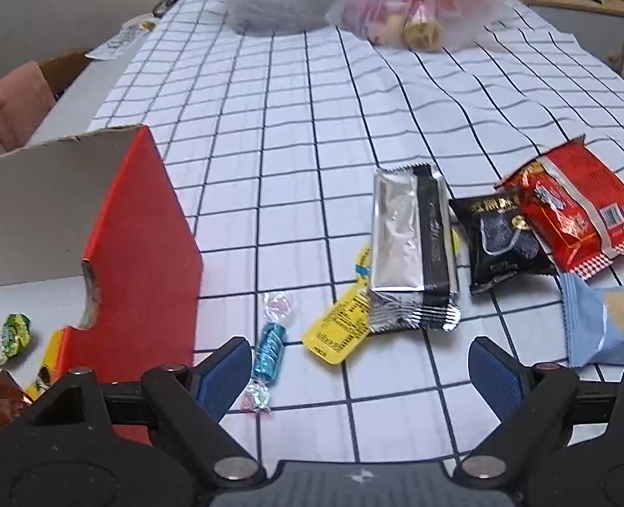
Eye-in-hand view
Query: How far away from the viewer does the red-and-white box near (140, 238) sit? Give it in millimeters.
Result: 183 millimeters.
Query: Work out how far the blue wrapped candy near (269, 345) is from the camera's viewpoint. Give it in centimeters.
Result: 22.2 centimeters.
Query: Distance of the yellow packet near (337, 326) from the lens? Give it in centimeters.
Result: 22.1 centimeters.
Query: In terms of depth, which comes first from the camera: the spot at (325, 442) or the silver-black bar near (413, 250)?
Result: The spot at (325, 442).
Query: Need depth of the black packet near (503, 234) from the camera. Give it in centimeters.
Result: 23.1 centimeters.
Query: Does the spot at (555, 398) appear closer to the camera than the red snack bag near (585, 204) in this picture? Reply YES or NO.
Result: YES.
